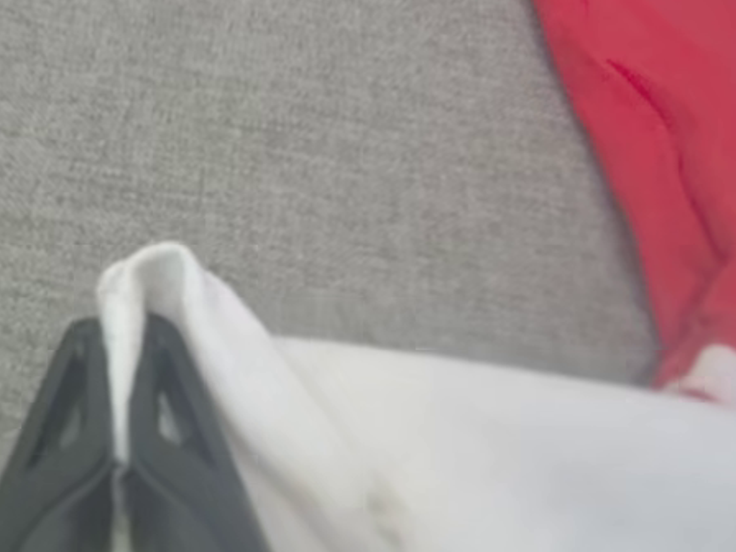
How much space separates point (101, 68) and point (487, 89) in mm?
72

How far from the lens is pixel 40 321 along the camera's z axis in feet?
0.34

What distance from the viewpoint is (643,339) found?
0.438 ft

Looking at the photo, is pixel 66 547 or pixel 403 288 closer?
pixel 66 547

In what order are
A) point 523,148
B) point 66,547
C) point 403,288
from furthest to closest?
point 523,148, point 403,288, point 66,547

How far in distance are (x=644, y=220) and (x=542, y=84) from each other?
0.118 feet

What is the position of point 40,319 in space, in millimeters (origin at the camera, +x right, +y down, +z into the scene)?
(-44, 6, 102)

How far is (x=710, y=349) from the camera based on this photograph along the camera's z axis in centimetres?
13.0

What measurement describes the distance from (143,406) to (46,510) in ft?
0.06

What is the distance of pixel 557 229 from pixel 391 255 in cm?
3.0

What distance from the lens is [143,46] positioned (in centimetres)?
14.1

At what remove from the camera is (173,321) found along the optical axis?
0.314 feet

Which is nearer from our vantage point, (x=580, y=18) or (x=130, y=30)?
(x=130, y=30)

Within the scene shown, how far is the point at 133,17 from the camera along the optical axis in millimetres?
145

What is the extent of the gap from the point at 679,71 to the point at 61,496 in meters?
0.15

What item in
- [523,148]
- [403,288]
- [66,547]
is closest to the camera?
[66,547]

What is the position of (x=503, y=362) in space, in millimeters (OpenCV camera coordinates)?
(18, 12, 121)

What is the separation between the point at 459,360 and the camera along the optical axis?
0.12 m

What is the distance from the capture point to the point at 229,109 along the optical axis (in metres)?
0.14

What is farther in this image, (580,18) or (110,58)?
(580,18)

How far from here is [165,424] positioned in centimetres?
8.6

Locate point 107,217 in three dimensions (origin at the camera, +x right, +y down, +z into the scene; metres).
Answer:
(-0.038, -0.009, 0.115)

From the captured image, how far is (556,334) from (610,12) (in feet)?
0.28
